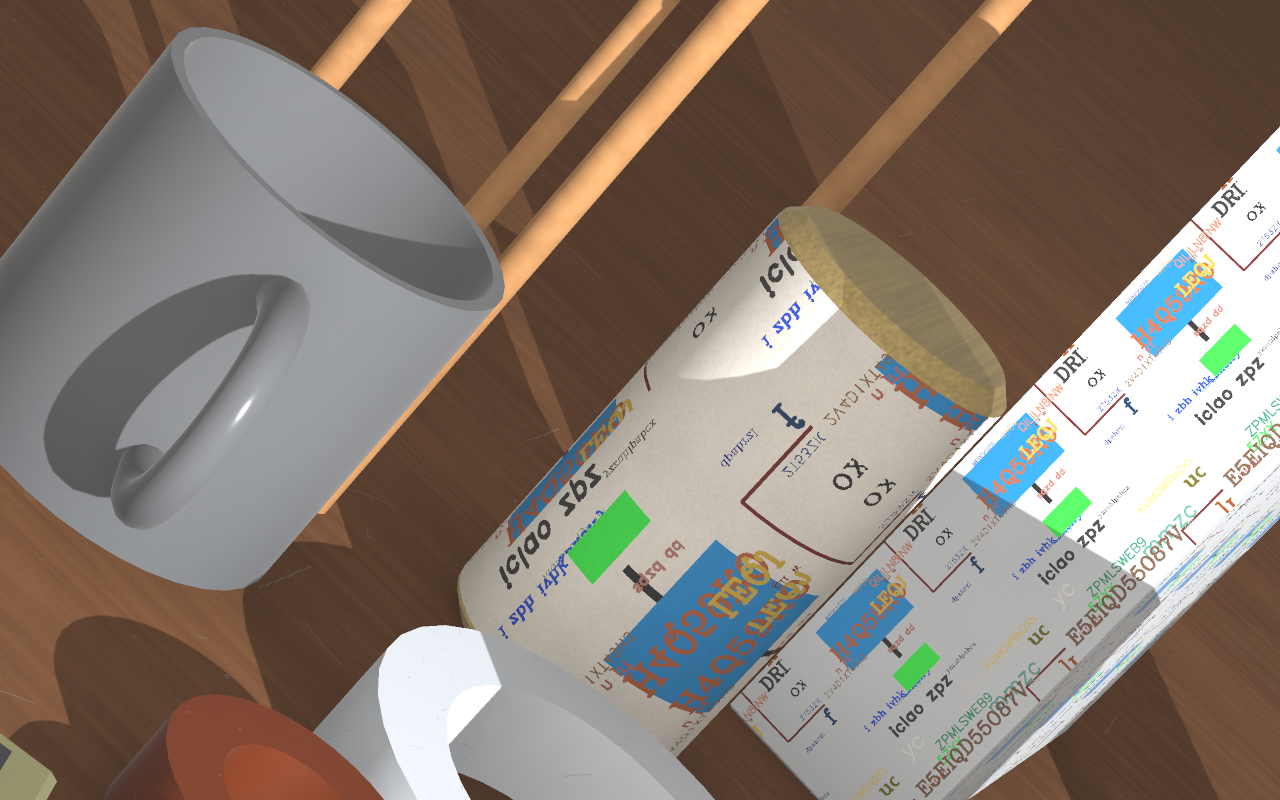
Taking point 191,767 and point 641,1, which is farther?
point 641,1

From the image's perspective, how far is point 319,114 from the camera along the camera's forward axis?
616 millimetres

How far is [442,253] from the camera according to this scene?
2.007ft

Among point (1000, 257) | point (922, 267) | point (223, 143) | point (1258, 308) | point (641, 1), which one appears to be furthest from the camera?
point (1000, 257)

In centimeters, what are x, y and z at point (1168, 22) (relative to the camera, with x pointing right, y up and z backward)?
(55.0, 39.3, -300.0)

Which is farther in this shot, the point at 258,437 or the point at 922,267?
the point at 922,267

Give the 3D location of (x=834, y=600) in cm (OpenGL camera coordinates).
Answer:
(4.8, -5.0, -71.5)

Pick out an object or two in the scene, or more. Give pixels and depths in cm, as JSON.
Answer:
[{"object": "can", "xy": [739, 474], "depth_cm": 61.7}]

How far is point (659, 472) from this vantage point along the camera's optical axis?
62.4cm

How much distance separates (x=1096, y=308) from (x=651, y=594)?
35.34 inches

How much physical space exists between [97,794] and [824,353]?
7.43 inches

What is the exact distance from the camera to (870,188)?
1330 millimetres

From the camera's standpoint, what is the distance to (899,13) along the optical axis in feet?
5.884

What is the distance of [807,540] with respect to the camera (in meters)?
0.623

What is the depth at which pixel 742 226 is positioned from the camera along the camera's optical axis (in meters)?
1.112

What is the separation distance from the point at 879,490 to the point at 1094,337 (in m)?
0.094

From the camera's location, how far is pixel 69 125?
0.722 m

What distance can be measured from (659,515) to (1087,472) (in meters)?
0.123
